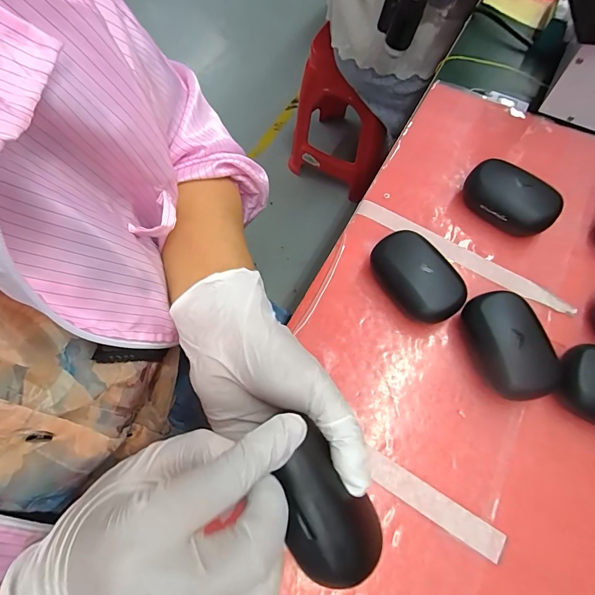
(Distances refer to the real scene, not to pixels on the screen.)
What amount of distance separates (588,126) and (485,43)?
20.4 centimetres

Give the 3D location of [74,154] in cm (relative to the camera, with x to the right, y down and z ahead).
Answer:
(-10.7, -6.8, 17.2)

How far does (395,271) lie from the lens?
299 millimetres

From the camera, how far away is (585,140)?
404 millimetres

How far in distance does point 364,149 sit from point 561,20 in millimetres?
706

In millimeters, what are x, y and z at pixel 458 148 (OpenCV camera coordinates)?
(178, -164, 397)

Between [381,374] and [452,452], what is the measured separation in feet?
0.251

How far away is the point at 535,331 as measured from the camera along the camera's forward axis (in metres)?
0.280

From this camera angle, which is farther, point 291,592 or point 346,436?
point 291,592

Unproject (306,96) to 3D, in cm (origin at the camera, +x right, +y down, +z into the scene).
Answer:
(2.6, -61.4, 110.3)

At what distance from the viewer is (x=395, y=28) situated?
0.464 m

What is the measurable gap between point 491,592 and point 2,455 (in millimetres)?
301

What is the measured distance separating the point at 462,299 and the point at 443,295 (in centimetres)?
1.9

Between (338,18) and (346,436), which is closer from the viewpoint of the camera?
(346,436)

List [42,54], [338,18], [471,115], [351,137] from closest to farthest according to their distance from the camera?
1. [42,54]
2. [471,115]
3. [338,18]
4. [351,137]

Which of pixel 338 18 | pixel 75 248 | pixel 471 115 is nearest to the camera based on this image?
pixel 75 248

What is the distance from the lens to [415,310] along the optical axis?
0.975 ft

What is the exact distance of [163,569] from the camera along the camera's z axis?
5.02 inches

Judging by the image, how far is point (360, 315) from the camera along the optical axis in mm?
320

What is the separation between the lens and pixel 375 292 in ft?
1.076

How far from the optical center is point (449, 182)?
38.2 cm

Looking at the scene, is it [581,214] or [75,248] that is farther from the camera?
[581,214]

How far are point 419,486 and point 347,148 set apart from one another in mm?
1407
